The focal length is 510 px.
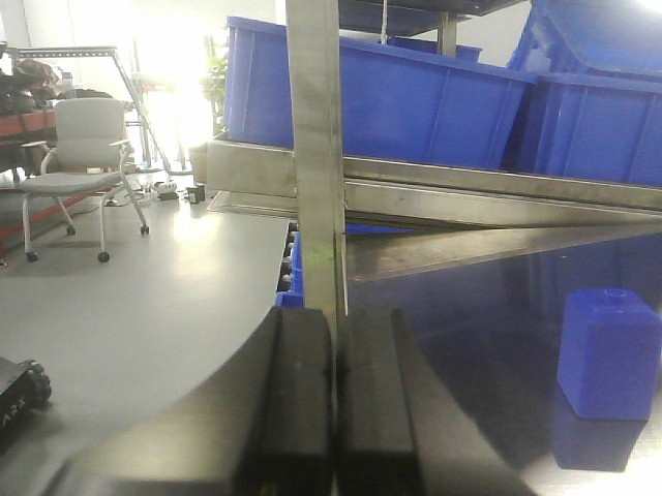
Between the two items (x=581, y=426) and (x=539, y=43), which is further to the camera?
(x=539, y=43)

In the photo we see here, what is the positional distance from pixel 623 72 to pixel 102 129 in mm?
2768

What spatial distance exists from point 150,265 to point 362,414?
8.518 ft

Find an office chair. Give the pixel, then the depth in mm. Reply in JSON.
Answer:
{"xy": [83, 164], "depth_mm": 2864}

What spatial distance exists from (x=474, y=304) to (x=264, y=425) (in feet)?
1.468

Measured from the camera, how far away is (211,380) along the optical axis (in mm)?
86

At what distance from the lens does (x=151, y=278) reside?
93.19 inches

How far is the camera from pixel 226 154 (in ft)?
2.331

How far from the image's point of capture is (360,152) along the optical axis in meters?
0.796

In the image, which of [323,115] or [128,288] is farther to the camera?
[128,288]

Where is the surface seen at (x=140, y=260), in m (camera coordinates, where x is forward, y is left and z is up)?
(2.583, 0.898, -0.179)

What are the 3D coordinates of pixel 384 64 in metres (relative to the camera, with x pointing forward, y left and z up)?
(0.749, -0.096, 0.236)

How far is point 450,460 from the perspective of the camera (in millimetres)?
66

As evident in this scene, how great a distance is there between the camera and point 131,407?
146.3 cm

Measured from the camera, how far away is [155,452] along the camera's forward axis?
0.063 m

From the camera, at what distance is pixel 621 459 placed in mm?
291

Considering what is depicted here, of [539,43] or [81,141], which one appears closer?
[539,43]

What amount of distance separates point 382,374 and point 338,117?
583mm
